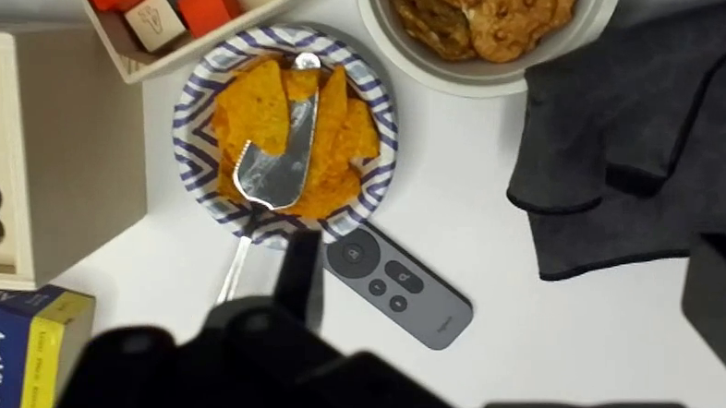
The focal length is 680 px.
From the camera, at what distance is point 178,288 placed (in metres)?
0.52

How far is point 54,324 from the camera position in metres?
0.49

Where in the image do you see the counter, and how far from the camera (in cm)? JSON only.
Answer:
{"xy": [562, 354], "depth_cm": 50.0}

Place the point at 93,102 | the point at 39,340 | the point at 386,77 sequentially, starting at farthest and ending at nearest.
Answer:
the point at 39,340, the point at 386,77, the point at 93,102

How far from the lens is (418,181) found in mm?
476

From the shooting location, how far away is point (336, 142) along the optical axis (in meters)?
0.45

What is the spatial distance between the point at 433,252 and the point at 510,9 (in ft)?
0.58

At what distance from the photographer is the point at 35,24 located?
0.41 m

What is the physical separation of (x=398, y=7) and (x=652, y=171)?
0.648 ft

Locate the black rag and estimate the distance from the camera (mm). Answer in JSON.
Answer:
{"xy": [645, 147], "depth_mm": 438}

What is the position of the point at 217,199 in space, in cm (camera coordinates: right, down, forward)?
(-10.1, -0.3, 47.1)

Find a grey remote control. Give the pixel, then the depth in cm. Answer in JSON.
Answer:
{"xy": [399, 289], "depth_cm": 49.5}

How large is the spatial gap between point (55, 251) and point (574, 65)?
0.31 meters

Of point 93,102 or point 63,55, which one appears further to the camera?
point 93,102

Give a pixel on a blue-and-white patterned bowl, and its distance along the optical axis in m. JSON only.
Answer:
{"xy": [194, 129], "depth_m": 0.457}

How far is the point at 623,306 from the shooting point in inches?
19.04

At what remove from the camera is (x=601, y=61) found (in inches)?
14.81

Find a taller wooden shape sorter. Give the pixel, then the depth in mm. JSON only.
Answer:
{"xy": [77, 158], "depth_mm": 410}

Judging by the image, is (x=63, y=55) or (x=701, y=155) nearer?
(x=63, y=55)

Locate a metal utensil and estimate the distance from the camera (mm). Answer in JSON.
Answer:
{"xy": [285, 175], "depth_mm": 461}

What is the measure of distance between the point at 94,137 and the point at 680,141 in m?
0.37

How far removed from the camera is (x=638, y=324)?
0.49 m

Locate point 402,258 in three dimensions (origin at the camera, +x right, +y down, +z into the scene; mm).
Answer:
(28, 39, 488)
